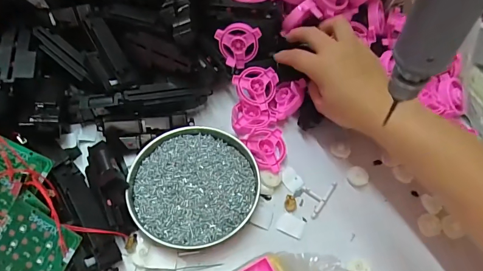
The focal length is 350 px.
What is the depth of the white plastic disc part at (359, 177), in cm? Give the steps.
Edge pixels: (346, 176), (369, 176)
True size: about 2.6 cm
Size in pixels = 369 - 346 = 23 px
Depth = focal length * true size / size in pixels = 350 * 2.6 / 23 = 39.6 cm
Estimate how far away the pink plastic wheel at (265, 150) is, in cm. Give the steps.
Edge pixels: (239, 139), (283, 139)
True size: about 5.0 cm
Size in pixels = 283 - 239 = 44 px
Depth = focal length * true size / size in pixels = 350 * 5.0 / 44 = 39.8 cm
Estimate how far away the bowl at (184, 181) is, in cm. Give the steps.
Edge pixels: (125, 191), (260, 191)
True size: about 14.3 cm
Size in pixels = 260 - 125 = 135 px
Depth = focal length * true size / size in pixels = 350 * 14.3 / 135 = 37.1 cm
